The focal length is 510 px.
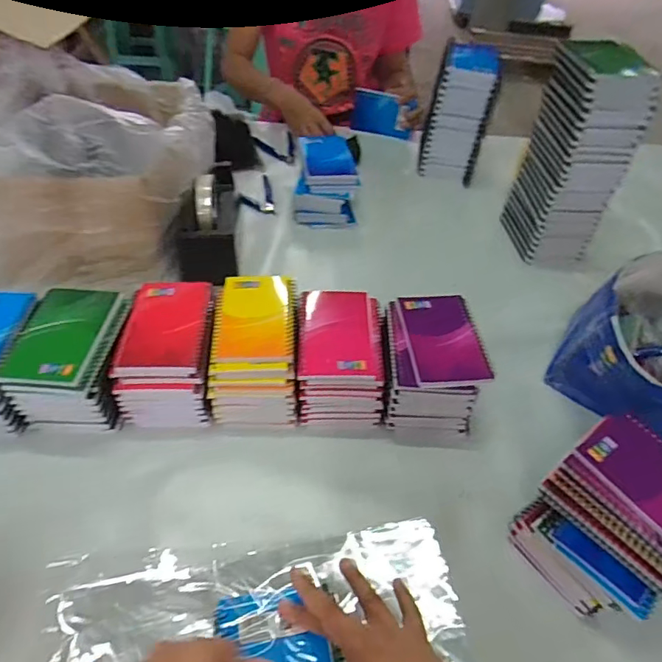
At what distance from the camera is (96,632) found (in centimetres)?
42.0

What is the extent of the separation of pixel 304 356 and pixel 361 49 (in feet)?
3.42

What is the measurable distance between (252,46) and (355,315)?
38.53 inches

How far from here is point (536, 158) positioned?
78.6 centimetres

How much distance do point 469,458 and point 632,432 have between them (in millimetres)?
158

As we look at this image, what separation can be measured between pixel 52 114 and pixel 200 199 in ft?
0.67

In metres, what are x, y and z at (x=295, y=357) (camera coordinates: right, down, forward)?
(-0.039, 0.028, 0.549)

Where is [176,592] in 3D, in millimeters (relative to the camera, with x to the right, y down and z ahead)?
(-138, 234, 455)

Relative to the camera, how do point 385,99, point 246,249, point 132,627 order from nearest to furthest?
point 132,627
point 246,249
point 385,99

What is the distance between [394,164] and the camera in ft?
3.37

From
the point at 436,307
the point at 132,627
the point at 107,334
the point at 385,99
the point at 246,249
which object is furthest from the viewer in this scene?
the point at 385,99

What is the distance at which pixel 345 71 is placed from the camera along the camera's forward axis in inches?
50.76

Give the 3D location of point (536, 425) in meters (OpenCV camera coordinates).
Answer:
(0.244, 0.113, 0.605)

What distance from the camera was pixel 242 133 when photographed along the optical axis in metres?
1.05

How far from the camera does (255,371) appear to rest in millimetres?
536

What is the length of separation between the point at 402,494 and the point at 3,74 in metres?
0.74

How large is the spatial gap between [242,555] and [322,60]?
3.794 feet

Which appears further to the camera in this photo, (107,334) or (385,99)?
(385,99)

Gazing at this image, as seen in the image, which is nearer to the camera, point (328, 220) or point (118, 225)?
point (118, 225)

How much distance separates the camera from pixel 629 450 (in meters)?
0.46

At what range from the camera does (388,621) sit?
369 millimetres

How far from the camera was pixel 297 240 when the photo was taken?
827 mm
